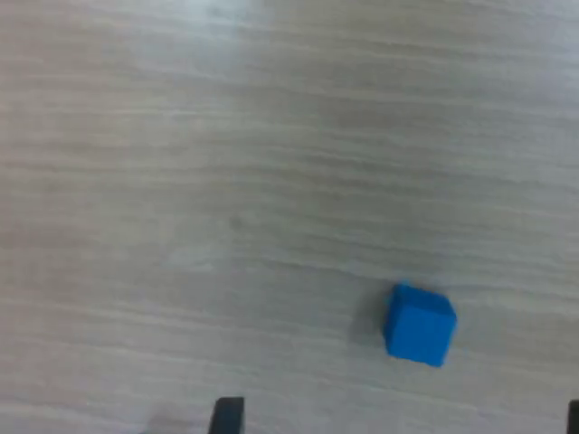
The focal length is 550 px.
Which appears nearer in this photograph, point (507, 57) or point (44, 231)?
point (507, 57)

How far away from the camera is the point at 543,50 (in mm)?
240

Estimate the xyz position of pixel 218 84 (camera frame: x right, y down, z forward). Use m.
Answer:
(-0.032, -0.061, 0.253)

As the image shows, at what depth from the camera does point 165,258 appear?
0.275 meters

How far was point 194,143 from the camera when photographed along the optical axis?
0.261 meters

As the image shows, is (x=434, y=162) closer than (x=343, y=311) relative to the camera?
Yes

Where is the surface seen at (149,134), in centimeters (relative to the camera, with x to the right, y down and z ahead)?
(-6.5, -4.0, 26.1)

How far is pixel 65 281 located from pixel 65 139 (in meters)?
0.072

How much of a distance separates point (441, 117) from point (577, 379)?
5.76 inches

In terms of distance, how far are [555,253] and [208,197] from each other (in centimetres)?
16.5

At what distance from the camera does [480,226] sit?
0.260 metres

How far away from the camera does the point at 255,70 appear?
25.1 cm

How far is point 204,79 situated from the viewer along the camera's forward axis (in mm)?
253

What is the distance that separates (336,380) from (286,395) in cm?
2.8

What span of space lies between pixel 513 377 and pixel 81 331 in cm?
21.9

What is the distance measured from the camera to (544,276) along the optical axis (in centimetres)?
26.3

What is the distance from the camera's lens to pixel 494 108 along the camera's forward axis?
247mm

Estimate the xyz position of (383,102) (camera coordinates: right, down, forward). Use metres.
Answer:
(0.043, -0.052, 0.250)

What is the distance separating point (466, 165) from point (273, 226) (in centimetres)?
9.4

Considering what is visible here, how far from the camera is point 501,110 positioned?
0.247 meters

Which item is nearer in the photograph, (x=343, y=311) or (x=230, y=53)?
(x=230, y=53)
